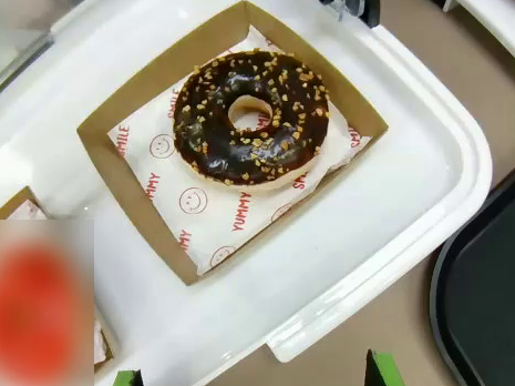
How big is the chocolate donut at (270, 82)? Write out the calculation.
Real size ≈ 8.7 cm
Opposite edges: (175, 109), (327, 128)
Size in the image = sqrt((327 - 175)^2 + (128 - 109)^2) = 153 px
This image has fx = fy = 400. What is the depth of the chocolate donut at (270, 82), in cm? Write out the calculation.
Depth = focal length * real size / size in the image = 400 * 8.7 / 153 = 22.7 cm
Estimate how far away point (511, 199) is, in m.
0.21
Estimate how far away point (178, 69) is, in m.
0.25
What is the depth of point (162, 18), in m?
0.28
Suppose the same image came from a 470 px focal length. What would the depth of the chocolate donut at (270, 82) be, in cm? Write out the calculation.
Depth = focal length * real size / size in the image = 470 * 8.7 / 153 = 26.7 cm
